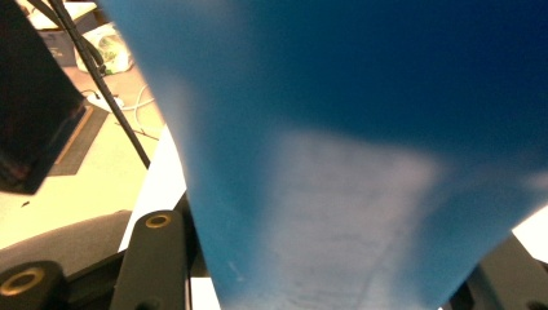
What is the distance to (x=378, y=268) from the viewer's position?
0.07 m

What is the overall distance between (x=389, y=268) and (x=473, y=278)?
0.02 meters

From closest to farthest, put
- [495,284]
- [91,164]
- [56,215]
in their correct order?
[495,284], [56,215], [91,164]

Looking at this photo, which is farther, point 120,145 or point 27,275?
point 120,145

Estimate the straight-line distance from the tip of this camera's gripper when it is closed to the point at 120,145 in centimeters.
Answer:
160.6

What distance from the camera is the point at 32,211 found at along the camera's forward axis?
121.3 cm

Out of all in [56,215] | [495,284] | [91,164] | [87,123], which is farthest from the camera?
[87,123]

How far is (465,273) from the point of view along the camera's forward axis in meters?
0.07

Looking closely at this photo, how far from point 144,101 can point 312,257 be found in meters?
1.97

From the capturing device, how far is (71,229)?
0.39 m

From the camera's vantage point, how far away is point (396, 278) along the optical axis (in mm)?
69

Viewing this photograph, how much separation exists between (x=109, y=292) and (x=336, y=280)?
5.7cm

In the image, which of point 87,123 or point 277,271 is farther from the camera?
point 87,123

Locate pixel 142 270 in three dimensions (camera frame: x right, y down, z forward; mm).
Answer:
(-29, 26, 63)

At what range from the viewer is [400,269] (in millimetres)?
68

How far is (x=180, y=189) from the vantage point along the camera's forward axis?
0.35 metres

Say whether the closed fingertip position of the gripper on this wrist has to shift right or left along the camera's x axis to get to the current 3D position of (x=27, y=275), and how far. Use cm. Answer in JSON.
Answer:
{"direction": "left", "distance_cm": 6.2}

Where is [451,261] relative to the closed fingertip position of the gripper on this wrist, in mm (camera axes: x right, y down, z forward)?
(32, 18, -48)

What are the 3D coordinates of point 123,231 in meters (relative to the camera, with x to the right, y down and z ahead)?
(-0.216, 0.111, 0.402)

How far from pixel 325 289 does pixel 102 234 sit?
1.357 ft

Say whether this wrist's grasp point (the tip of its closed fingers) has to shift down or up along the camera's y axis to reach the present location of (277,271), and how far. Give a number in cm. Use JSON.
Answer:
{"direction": "down", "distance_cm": 2.4}

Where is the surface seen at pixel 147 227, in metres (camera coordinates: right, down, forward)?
(-0.033, 0.019, 0.073)

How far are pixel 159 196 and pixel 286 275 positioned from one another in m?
0.30

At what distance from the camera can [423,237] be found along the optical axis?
61mm

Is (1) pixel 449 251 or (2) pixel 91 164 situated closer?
(1) pixel 449 251

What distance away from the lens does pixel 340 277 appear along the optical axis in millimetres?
71
